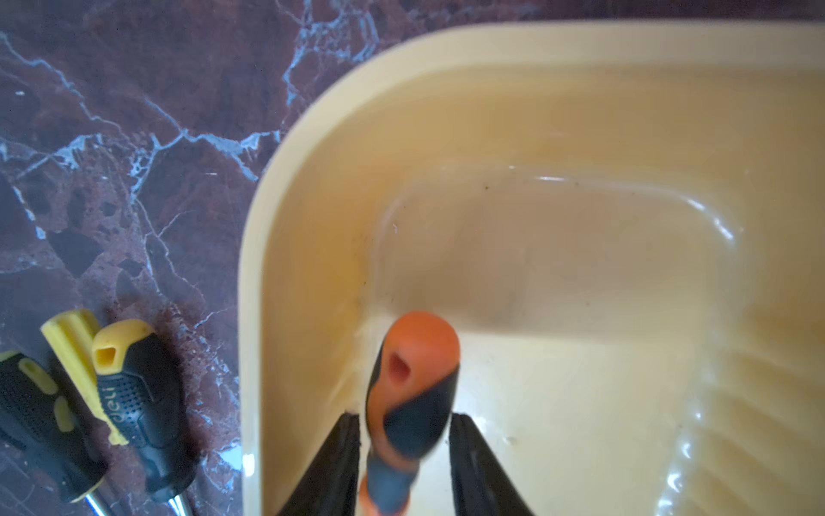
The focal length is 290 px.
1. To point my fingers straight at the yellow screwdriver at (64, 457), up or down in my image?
down
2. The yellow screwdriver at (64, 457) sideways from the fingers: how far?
left: 7.4 inches
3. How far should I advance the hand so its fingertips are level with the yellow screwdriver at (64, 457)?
1.3 inches
